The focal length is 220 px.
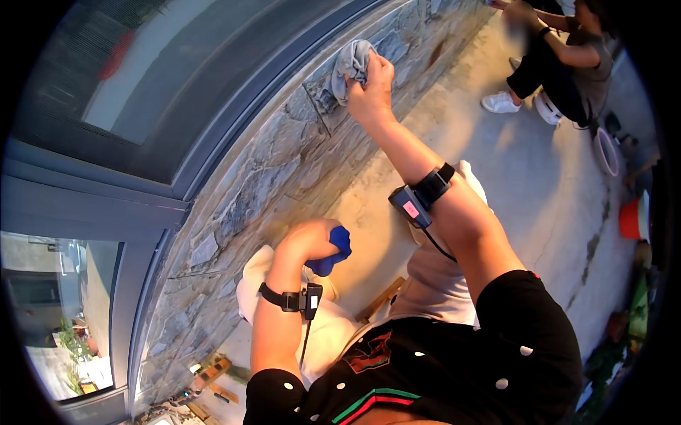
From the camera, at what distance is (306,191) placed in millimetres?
561

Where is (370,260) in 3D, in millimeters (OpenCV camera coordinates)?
(140, 173, 815)

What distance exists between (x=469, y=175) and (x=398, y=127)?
0.559ft

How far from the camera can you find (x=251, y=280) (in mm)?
406

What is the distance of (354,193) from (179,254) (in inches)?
25.66

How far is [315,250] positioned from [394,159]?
207 mm

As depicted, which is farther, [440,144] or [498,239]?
[440,144]

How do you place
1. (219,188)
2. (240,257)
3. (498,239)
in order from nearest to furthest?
(498,239) < (219,188) < (240,257)

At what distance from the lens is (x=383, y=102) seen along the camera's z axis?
10.97 inches

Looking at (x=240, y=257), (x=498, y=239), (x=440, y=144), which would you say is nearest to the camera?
(x=498, y=239)

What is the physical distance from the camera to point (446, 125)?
2.592 ft

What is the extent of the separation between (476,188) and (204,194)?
454 millimetres

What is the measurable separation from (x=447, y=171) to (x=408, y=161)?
60mm

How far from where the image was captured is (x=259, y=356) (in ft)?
1.00

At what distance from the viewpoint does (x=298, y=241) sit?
37.8 cm

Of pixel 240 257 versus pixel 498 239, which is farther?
pixel 240 257

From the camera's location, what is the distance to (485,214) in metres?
0.26

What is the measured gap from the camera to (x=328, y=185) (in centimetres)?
65.1

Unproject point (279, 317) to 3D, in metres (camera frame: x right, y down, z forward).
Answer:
(-0.092, 0.176, 0.337)

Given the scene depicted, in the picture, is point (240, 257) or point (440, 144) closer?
point (240, 257)

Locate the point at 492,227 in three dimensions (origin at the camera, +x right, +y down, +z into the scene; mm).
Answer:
(225, 18, 249)

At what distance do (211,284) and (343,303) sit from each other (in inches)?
20.43

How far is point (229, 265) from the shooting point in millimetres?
467
